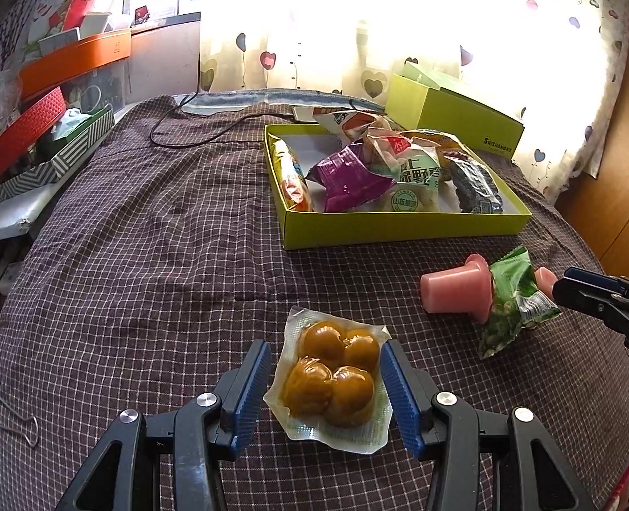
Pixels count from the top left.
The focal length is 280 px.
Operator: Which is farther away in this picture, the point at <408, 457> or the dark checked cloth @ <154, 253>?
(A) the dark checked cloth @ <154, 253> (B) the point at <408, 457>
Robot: (A)
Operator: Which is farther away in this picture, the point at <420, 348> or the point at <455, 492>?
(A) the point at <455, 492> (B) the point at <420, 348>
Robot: (B)
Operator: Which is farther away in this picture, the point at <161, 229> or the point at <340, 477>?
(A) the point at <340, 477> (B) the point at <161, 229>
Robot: (B)
